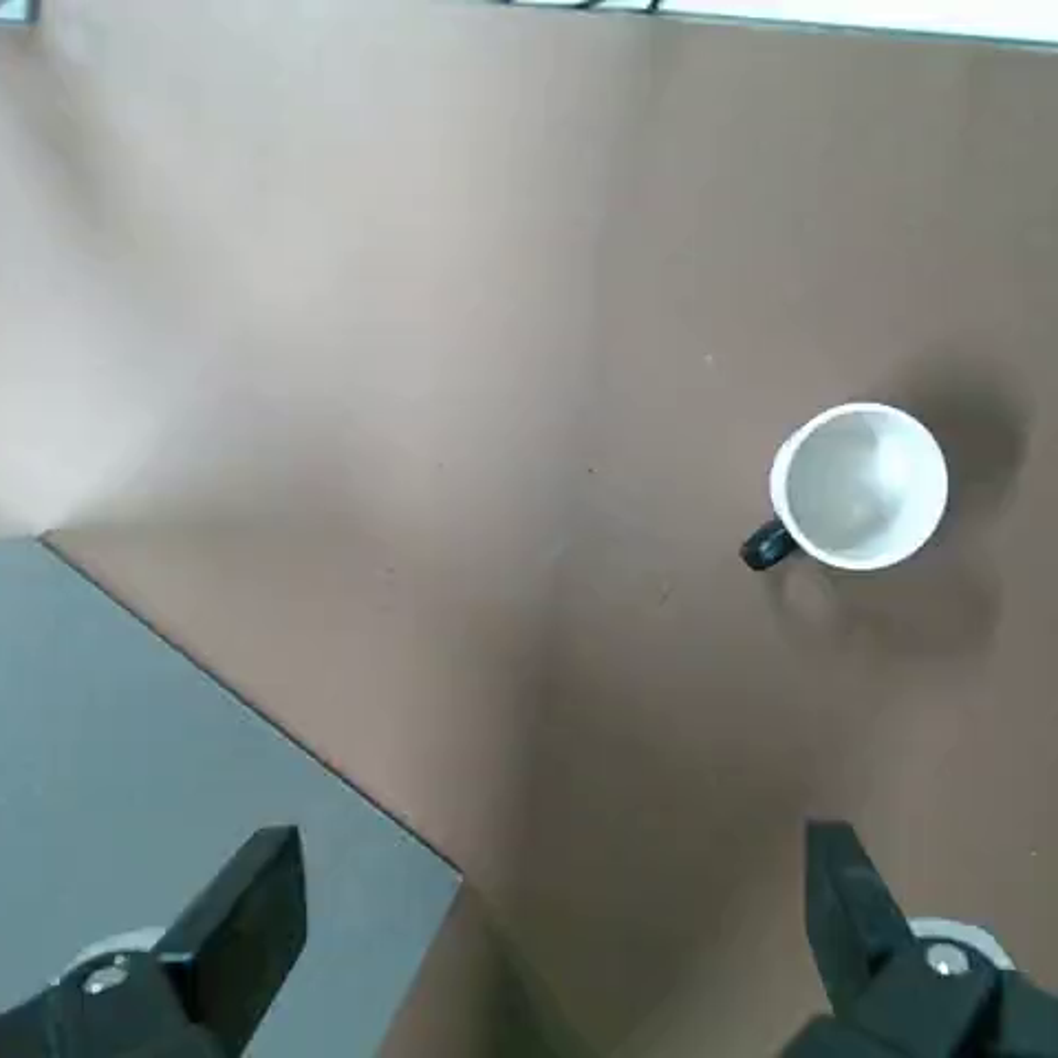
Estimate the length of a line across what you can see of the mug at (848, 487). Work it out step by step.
Real span ≈ 10.1 cm
Opposite edges: (770, 487), (946, 487)
Span in pixels = 946 − 770 = 176 px
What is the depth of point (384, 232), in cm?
58.0
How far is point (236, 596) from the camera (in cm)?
60.6
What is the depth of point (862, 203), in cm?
55.3
